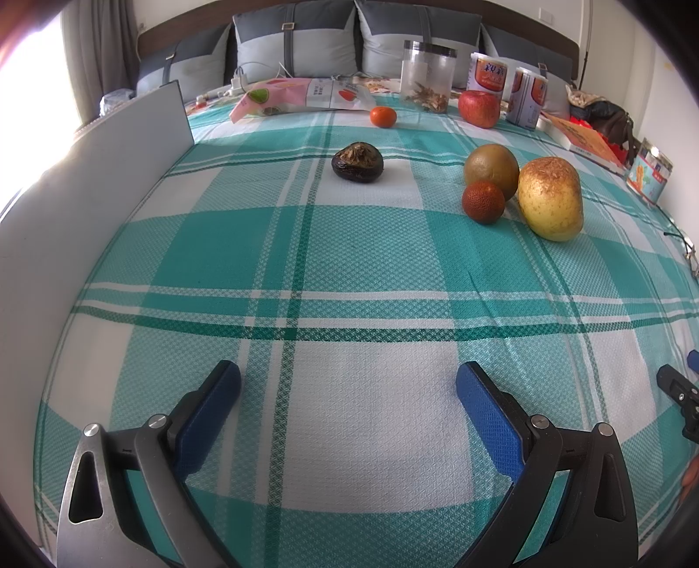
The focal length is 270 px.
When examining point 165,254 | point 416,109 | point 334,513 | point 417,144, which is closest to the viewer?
point 334,513

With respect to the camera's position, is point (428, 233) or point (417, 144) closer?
point (428, 233)

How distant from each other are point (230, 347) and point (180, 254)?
8.4 centimetres

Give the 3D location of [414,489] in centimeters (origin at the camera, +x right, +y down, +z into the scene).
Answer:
(2.6, 7.7, 8.0)

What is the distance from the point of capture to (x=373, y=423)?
9.8 cm

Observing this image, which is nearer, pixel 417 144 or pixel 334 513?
pixel 334 513

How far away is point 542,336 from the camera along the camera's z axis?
115 mm

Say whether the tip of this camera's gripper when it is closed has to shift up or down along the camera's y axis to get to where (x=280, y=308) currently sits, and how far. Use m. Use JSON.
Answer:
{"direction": "up", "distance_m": 0.025}

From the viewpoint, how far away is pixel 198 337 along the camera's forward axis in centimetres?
12.1

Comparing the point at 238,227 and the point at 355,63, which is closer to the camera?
the point at 238,227

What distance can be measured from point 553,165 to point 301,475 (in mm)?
226

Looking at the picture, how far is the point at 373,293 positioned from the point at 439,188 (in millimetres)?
118

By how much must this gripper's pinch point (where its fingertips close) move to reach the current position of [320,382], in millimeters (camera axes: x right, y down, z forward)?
(-10, 5, -21)

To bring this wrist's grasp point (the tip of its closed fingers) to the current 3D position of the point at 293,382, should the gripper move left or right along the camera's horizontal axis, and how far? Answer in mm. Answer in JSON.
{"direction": "left", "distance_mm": 22}

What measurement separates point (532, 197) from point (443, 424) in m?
0.152

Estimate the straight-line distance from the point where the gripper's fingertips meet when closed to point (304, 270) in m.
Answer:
0.052

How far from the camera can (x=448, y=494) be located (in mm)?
77

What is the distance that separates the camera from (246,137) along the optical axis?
273mm

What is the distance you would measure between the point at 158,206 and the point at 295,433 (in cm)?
22.4

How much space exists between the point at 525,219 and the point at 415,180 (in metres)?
0.093

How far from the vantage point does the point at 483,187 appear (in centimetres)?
15.6

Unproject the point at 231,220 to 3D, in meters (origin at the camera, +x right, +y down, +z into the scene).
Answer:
(-0.080, -0.048, 0.173)

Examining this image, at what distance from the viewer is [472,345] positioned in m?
0.115

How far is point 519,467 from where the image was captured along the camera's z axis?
0.168ft

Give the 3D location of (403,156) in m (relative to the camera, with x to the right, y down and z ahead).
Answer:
(0.054, -0.124, 0.227)

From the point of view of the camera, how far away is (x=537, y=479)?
40 millimetres

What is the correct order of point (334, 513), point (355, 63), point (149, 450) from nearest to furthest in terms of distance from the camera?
point (149, 450) → point (334, 513) → point (355, 63)
